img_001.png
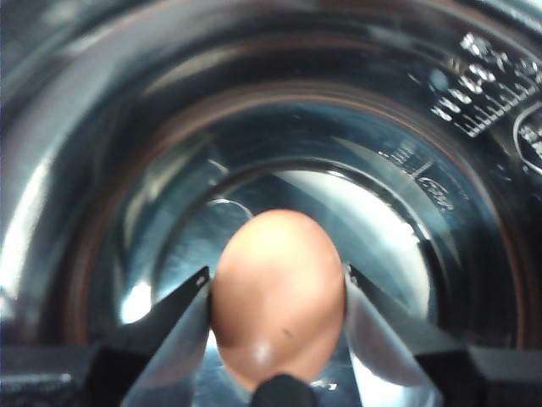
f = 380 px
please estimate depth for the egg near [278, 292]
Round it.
About 11 cm
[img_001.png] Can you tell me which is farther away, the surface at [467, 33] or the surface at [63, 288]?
The surface at [63, 288]
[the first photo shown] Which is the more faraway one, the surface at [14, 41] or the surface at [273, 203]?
The surface at [273, 203]
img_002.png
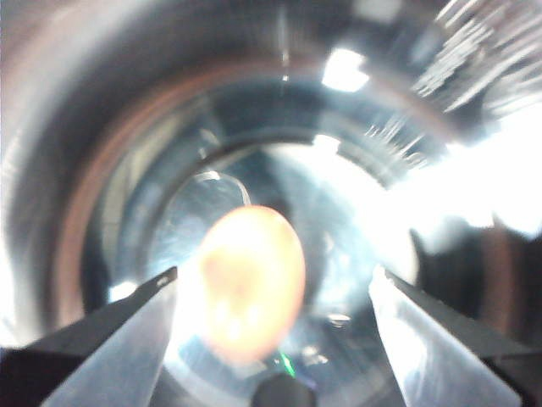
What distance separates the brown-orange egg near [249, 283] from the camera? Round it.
About 13 cm
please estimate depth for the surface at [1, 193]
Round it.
About 12 cm
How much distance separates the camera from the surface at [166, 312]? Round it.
About 11 cm
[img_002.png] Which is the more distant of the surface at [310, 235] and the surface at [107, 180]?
The surface at [310, 235]
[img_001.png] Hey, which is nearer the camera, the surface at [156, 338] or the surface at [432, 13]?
The surface at [156, 338]
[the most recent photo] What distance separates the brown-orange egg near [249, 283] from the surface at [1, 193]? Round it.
About 8 cm
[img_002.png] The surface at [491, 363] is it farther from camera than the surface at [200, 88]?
Nope
